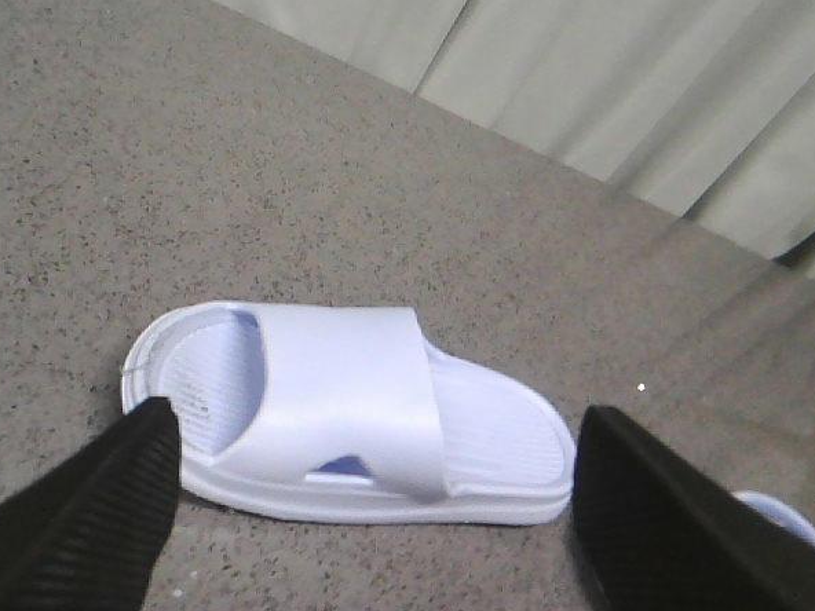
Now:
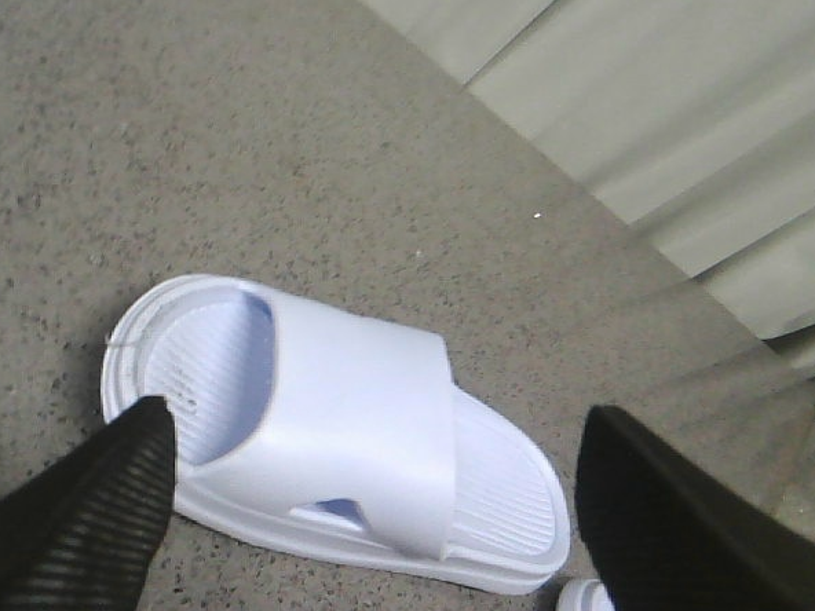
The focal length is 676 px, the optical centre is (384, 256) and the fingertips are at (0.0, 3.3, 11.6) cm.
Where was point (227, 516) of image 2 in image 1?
[255, 495]
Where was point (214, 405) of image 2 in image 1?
[224, 408]
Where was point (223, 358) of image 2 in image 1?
[225, 370]
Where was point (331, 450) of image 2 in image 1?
[326, 417]
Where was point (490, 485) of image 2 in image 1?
[494, 431]
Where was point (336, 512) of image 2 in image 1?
[347, 472]
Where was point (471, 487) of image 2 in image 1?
[475, 437]
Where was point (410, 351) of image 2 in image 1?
[384, 327]
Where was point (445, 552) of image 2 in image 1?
[452, 488]
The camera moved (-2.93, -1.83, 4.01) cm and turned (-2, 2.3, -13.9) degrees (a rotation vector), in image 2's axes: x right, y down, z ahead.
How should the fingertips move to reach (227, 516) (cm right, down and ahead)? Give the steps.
Same point in image 1: (255, 495)
Lens distortion: small
Without the rotation = (255, 495) rotated by (2, -2.3, 13.9) degrees = (177, 430)
Shift in y = 430 - 516 = -86 px
Pixels from centre = 430 - 256 = 174 px
Depth = (focal length × move down - pixels from centre × move ahead) / shift = (676 × (-1.83) - 174 × 4.01) / (-86) = (-1237.08 - 697.74) / (-86) = -1934.82 / (-86) = 22.5 cm
Right of the camera = (x - centre x) × depth / focal length = (227 - 384) × 22.5 / 676 = -5.2 cm
Down from the camera = (y - centre y) × depth / focal length = (516 - 256) × 22.5 / 676 = 8.7 cm
From the fingertips = (right, down, depth) - fingertips = (-5.2, 8.7, 22.5) - (0.0, 3.3, 11.6) = (-5.2, 5.4, 10.9) cm
Between the fingers? no
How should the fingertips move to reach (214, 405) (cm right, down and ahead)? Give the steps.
Same point in image 1: (224, 408)
Lens distortion: small
Without the rotation = (224, 408) rotated by (2, -2.3, 13.9) degrees = (167, 339)
Shift in y = 339 - 405 = -66 px
Pixels from centre = 339 - 256 = 83 px
Depth = (focal length × move down - pixels from centre × move ahead) / shift = (676 × (-1.83) - 83 × 4.01) / (-66) = (-1237.08 - 332.83) / (-66) = -1569.91 / (-66) = 23.8 cm
Right of the camera = (x - centre x) × depth / focal length = (214 - 384) × 23.8 / 676 = -6.0 cm
Down from the camera = (y - centre y) × depth / focal length = (405 - 256) × 23.8 / 676 = 5.2 cm
From the fingertips = (right, down, depth) - fingertips = (-6.0, 5.2, 23.8) - (0.0, 3.3, 11.6) = (-6.0, 1.9, 12.2) cm
Between the fingers? no
